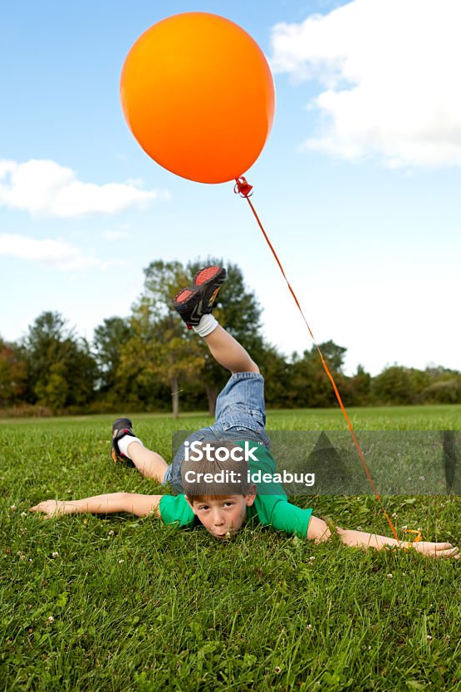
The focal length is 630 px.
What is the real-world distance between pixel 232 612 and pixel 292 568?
56 centimetres

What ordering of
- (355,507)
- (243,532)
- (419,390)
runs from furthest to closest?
(419,390) > (355,507) > (243,532)

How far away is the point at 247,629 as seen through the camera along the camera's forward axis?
2618mm

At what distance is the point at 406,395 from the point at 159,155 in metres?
39.2

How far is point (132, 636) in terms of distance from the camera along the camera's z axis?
2.58 m

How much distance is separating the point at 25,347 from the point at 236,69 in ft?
148

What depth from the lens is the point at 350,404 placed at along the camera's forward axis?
130 feet

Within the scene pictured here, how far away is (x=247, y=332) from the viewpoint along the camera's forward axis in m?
32.8

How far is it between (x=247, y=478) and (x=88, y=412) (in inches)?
1520

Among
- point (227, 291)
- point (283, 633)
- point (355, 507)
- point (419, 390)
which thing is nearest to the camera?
point (283, 633)

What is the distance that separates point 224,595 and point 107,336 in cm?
4660

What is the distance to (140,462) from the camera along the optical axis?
4.94 meters

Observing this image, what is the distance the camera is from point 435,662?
2460mm

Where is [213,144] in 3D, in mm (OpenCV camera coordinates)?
(-108, -1241, 3869)

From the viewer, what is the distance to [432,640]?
8.43ft

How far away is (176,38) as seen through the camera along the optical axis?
3738 mm

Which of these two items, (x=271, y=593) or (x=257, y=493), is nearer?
(x=271, y=593)

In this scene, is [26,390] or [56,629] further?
[26,390]

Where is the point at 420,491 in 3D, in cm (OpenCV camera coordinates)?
(140, 107, 473)

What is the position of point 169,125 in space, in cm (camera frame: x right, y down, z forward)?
(-37, -134, 381)

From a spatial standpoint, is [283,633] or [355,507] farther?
[355,507]

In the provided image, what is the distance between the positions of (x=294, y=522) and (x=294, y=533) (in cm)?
6

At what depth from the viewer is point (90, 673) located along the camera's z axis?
2331 millimetres
